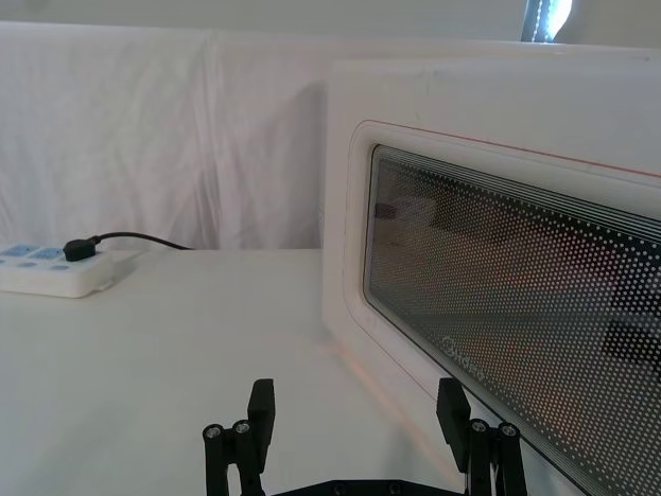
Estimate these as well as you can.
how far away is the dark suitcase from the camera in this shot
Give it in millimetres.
Not in this picture.
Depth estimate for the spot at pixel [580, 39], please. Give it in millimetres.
850 mm.
